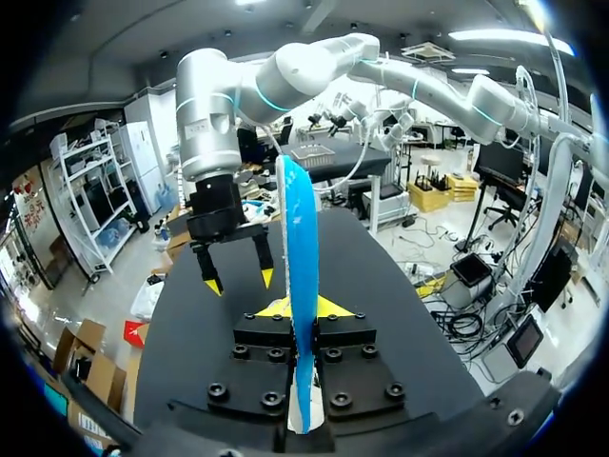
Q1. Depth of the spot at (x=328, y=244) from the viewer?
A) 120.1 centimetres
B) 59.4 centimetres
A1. B) 59.4 centimetres

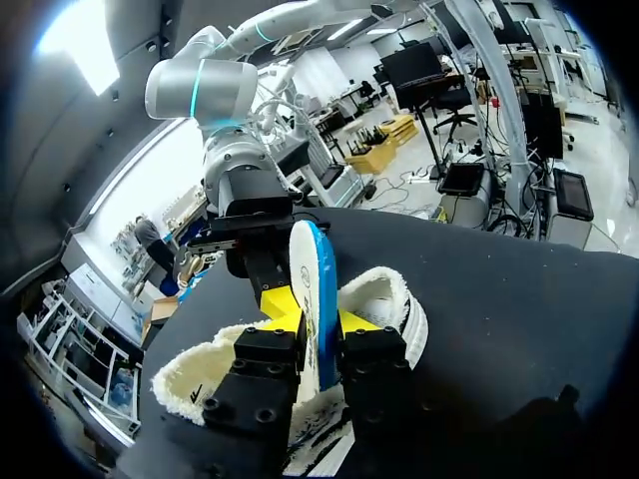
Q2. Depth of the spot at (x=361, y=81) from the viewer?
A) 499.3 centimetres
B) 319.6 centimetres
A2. A) 499.3 centimetres

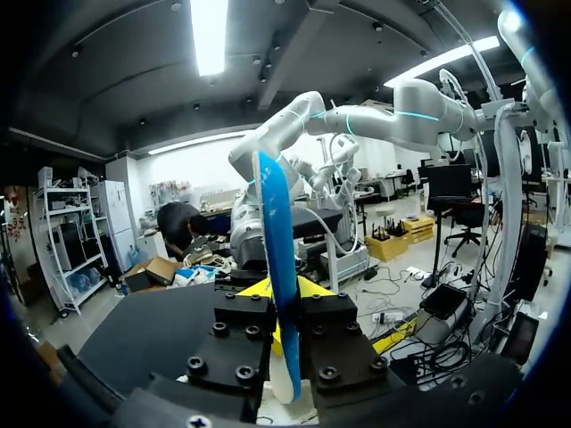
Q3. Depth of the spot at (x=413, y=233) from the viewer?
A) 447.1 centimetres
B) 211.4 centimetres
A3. B) 211.4 centimetres

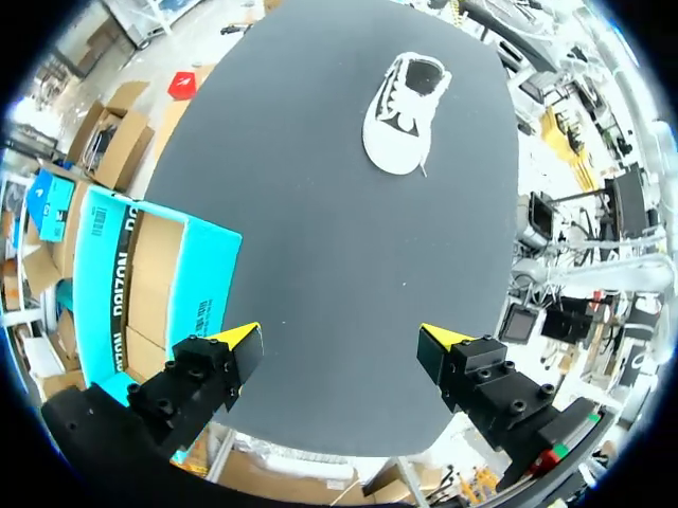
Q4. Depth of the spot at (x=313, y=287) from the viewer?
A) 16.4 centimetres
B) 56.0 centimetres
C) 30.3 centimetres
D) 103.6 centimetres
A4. C) 30.3 centimetres

